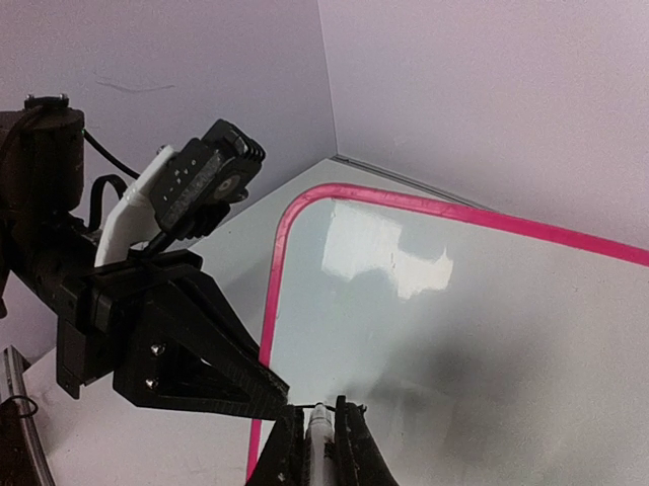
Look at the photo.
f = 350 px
The 3D distance between point <502, 313> and point <170, 255> comes to 0.175 m.
The offset in depth of point <510, 195> relative to point <50, 24> is 0.220 m.
The depth of point <328, 378> is 0.147 m.
